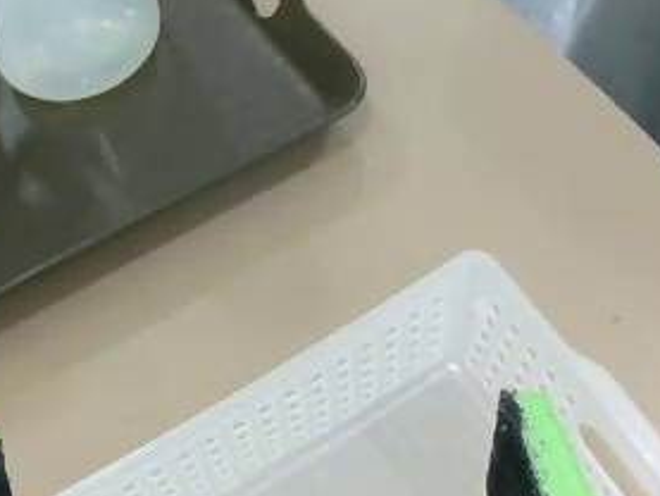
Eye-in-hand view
> I'm trying to tell which is farther from the camera, the surface at (132,120) or the surface at (654,82).
surface at (654,82)
> the depth at the surface at (325,296) in meters? Digits only.
0.421
> How far into the scene is the surface at (272,463), counting from the camera in meters? Digits only.
0.369
